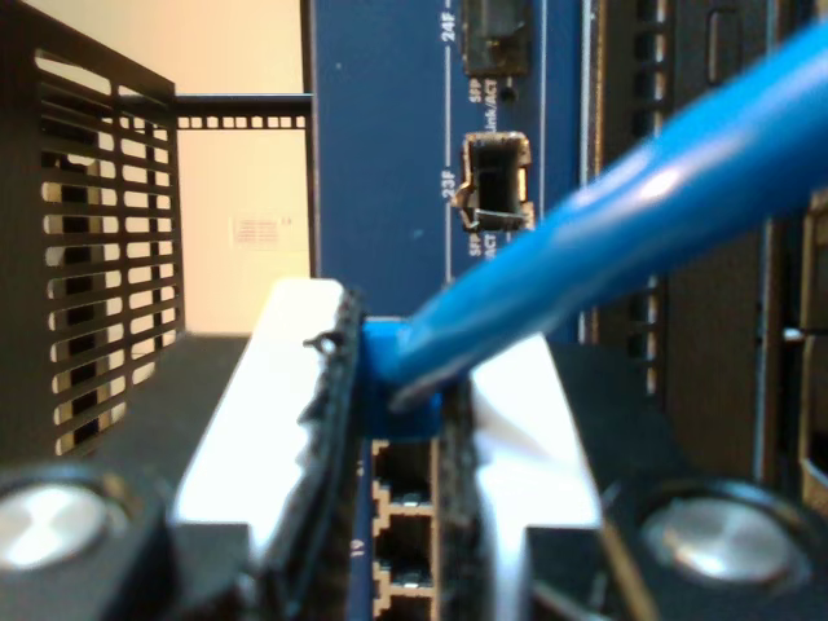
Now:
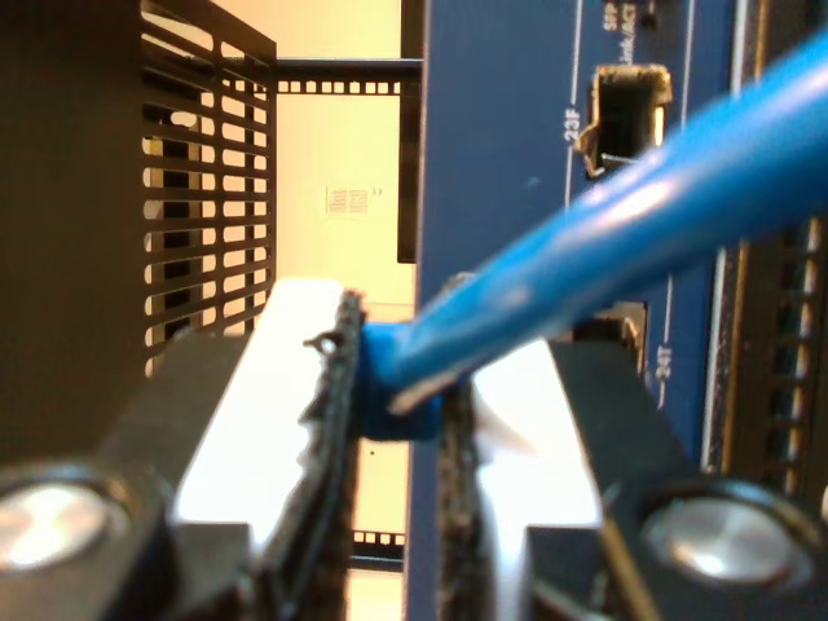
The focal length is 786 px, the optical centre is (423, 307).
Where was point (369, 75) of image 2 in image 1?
[271, 110]
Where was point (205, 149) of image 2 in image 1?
[105, 192]
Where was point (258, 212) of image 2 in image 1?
[163, 252]
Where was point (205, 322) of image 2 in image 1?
[112, 366]
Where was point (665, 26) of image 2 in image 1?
[522, 98]
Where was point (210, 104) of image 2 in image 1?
[109, 147]
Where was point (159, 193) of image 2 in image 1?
[60, 239]
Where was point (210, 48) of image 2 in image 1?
[107, 93]
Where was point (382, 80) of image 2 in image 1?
[284, 115]
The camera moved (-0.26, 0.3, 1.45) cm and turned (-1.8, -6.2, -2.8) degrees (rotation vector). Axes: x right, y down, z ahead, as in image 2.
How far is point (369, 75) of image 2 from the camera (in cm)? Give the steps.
Same point in image 1: (271, 110)
Lens distortion: small
Corrected for the turn = (271, 110) rotated by (1.8, 6.2, 2.8) degrees = (367, 81)
Shift in y = 81 - 75 = 6 px, too small to triangulate
Depth: about 82.1 cm
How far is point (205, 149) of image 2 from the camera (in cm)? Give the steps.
Same point in image 1: (105, 192)
Lens distortion: small
Corrected for the turn = (105, 192) rotated by (1.8, 6.2, 2.8) degrees = (205, 158)
Shift in y = 158 - 149 = 9 px, too small to triangulate
Depth: about 43.7 cm
